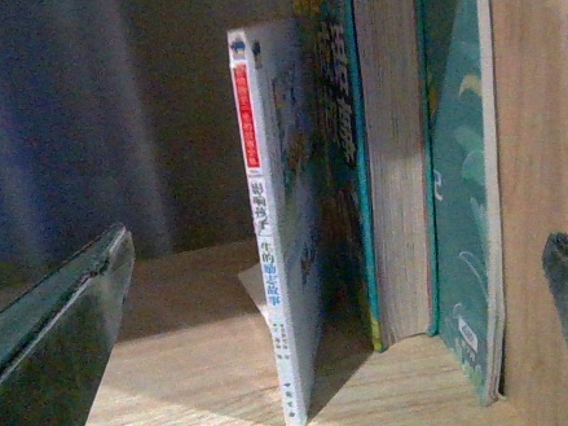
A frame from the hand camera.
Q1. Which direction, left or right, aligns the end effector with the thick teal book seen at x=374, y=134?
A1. Right

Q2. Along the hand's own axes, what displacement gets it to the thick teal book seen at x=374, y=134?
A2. 3.9 centimeters right; 7.2 centimeters down; 17.2 centimeters forward

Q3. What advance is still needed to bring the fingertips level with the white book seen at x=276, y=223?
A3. About 11.3 centimeters

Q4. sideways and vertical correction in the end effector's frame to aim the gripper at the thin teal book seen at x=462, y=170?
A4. 7.8 centimeters right; 7.3 centimeters down

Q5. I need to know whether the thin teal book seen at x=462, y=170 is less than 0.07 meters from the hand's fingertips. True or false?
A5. False

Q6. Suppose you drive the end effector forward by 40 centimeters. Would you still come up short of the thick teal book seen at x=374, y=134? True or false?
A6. False

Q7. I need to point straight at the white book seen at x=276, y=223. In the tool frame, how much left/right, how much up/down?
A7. 1.5 centimeters left; 8.7 centimeters down

